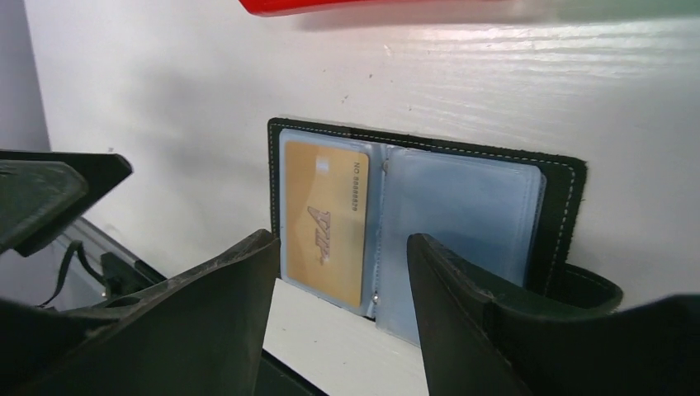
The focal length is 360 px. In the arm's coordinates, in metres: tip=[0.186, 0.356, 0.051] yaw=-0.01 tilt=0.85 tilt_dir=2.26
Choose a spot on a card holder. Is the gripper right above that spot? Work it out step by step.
Card holder: pixel (371, 187)
Spot straight below the gripper: (381, 219)
Gap right in the picture ≈ -0.007 m
Gap up in the picture ≈ 0.015 m
Picture right, in the arm's axes = (cos(yaw), sin(yaw)) = (cos(-0.01), sin(-0.01)) = (1.000, -0.010)
Picture up, in the arm's axes = (-sin(yaw), cos(yaw)) = (0.010, 1.000)
Move = gap right × picture right + gap up × picture up = -0.007 × (1.000, -0.010) + 0.015 × (0.010, 1.000) = (-0.007, 0.015) m
Goal = tip + move = (0.186, 0.356) + (-0.007, 0.015) = (0.179, 0.371) m
Distance to move = √((-0.007)² + 0.015²) = 0.017 m
Lined up (within 0.02 m)? 0.017 < 0.02, so yes
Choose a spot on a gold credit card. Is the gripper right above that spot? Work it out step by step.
Gold credit card: pixel (327, 172)
Spot straight below the gripper: (381, 219)
Gap right in the picture ≈ -0.033 m
Gap up in the picture ≈ 0.019 m
Picture right, in the arm's axes = (cos(yaw), sin(yaw)) = (cos(-0.01), sin(-0.01)) = (1.000, -0.010)
Picture up, in the arm's axes = (-sin(yaw), cos(yaw)) = (0.010, 1.000)
Move = gap right × picture right + gap up × picture up = -0.033 × (1.000, -0.010) + 0.019 × (0.010, 1.000) = (-0.033, 0.019) m
Goal = tip + move = (0.186, 0.356) + (-0.033, 0.019) = (0.153, 0.375) m
Distance to move = √((-0.033)² + 0.019²) = 0.038 m
Lined up (within 0.02 m)? 0.038 ≥ 0.02, so no
